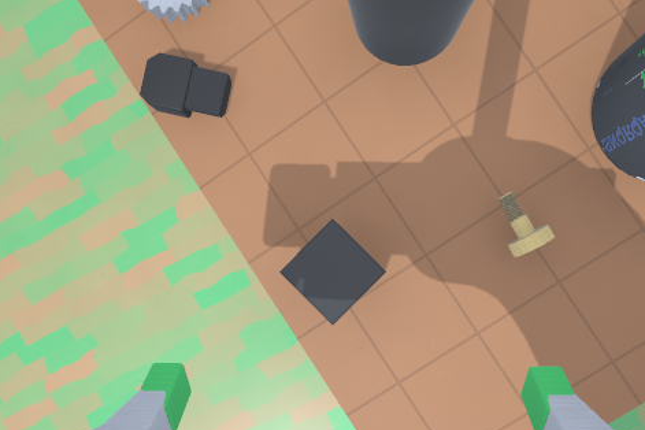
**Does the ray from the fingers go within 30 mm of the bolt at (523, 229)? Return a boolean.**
false

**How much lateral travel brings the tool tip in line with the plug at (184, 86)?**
That's 82 mm to the left.

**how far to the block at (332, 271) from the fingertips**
Approximately 72 mm.

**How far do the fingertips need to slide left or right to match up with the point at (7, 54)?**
Close to 182 mm to the left.

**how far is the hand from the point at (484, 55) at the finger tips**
roughly 175 mm

